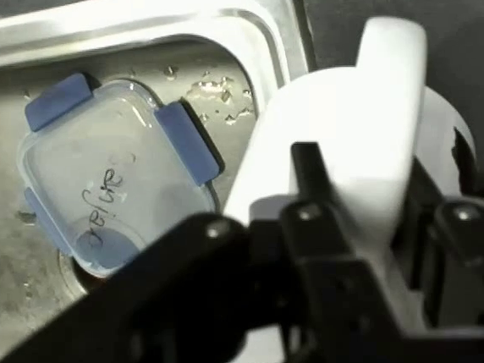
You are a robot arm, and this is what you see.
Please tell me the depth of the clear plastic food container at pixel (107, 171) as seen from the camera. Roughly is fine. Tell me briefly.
Measured from the camera, the clear plastic food container at pixel (107, 171) is 62 cm away.
